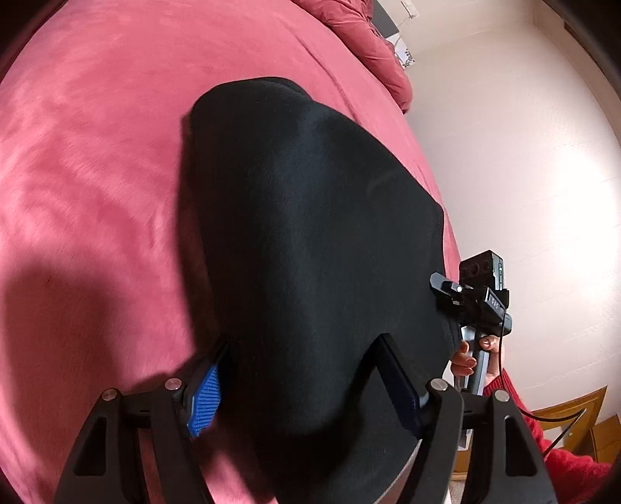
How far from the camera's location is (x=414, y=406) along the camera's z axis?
7.1 cm

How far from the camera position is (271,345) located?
0.097 meters

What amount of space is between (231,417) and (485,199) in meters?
1.888

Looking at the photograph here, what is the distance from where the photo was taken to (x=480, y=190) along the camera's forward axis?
1.322 m

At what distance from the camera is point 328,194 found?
0.127 meters

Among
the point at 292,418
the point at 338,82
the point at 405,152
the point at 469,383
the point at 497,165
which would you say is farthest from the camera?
the point at 497,165

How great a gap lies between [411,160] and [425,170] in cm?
29.7

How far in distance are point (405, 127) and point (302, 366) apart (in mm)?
1127

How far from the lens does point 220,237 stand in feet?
0.355

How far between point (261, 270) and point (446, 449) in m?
0.095

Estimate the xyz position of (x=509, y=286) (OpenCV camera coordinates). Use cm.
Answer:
(145.5, 12.4, 123.0)

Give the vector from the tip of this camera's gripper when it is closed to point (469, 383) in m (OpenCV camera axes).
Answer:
(0.231, 0.127, 0.118)

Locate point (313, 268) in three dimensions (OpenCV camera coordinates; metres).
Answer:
(0.004, 0.000, 0.110)

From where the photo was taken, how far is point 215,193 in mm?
109

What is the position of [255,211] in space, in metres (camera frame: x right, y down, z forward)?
(-0.022, -0.025, 0.102)

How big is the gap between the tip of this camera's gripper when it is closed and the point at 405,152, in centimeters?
68.5

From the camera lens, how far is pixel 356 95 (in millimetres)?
433

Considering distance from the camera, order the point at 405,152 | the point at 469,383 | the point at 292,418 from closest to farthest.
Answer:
1. the point at 292,418
2. the point at 469,383
3. the point at 405,152

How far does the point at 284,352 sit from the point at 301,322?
0.015 m

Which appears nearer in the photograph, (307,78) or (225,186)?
(225,186)

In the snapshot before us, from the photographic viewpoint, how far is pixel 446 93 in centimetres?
134.1

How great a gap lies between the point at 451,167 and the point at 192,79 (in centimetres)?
189.2

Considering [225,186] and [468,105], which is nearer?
[225,186]

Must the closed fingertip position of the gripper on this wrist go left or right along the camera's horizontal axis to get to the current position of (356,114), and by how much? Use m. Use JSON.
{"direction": "right", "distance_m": 0.098}

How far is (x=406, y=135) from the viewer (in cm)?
78.6

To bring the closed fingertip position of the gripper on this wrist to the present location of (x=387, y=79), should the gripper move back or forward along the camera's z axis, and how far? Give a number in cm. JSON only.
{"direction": "forward", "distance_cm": 80.8}

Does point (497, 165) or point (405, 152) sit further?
point (497, 165)
